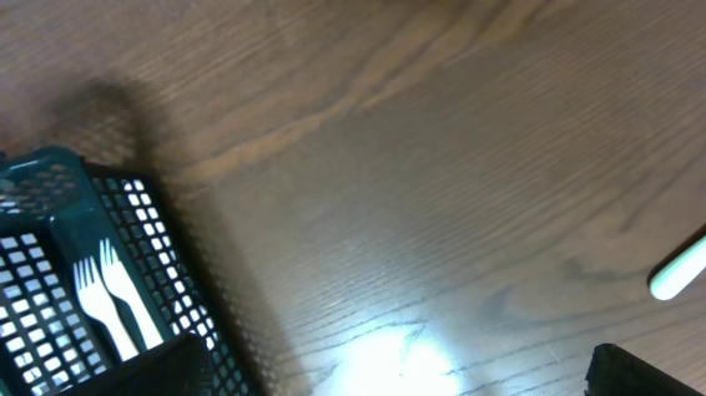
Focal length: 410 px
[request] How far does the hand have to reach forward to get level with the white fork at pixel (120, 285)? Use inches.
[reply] I'd say 8 inches.
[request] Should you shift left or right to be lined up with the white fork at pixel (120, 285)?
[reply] Left, I think.
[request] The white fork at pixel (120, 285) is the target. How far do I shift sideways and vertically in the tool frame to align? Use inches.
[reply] Go 9 inches to the left and 5 inches down.
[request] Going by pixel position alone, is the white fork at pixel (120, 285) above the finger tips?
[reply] Yes.
